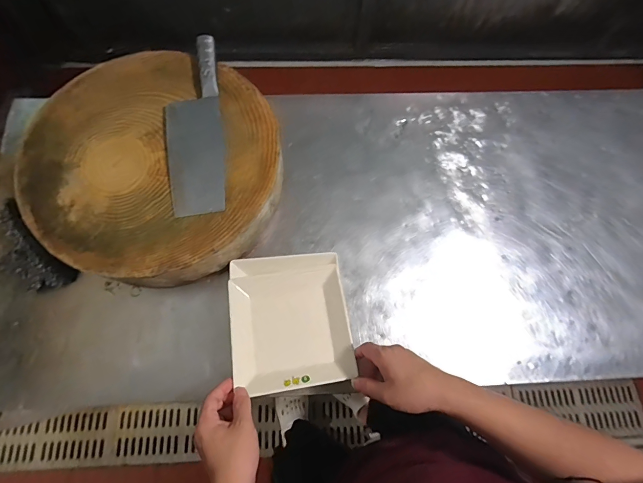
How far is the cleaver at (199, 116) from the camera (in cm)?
57.4
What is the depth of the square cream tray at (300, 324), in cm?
56.4
